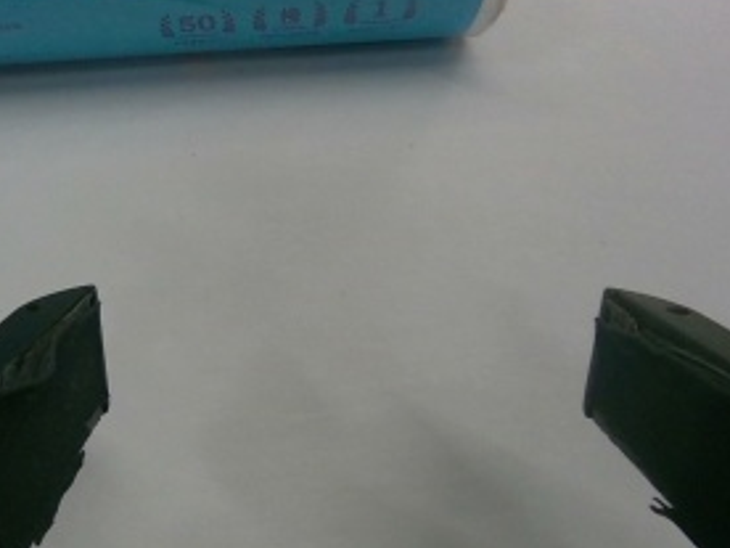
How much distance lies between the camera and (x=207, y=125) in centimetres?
16.9

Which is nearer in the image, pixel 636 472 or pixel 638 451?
pixel 638 451

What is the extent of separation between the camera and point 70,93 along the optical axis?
6.68 inches

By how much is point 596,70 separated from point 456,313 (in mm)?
115

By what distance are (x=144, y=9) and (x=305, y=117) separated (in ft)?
0.187

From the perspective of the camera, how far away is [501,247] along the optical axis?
6.25 inches

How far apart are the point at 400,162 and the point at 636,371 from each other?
102 mm

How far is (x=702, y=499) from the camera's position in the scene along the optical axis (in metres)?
0.075

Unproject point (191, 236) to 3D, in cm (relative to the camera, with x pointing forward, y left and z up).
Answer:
(14.7, 4.5, 1.0)

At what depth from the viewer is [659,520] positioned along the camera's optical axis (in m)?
0.125

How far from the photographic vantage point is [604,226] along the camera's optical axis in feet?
0.552

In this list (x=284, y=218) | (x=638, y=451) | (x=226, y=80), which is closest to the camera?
(x=638, y=451)

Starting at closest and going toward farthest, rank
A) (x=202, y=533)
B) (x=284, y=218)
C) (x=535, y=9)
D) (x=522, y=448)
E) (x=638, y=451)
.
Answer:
(x=638, y=451), (x=202, y=533), (x=522, y=448), (x=284, y=218), (x=535, y=9)

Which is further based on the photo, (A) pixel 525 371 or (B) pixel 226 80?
(B) pixel 226 80

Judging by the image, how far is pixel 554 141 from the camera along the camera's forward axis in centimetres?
18.5

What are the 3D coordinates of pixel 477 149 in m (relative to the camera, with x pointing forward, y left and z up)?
(0.178, -0.033, 0.037)

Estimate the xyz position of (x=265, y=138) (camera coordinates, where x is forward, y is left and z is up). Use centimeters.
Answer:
(16.9, 3.0, 4.0)

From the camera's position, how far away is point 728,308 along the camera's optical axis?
0.519 ft

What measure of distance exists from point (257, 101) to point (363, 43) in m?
0.047

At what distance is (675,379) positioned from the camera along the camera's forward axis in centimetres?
7.7

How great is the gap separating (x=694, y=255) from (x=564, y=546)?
0.090 meters

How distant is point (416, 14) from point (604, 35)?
7.7 cm

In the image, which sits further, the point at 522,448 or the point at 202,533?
the point at 522,448
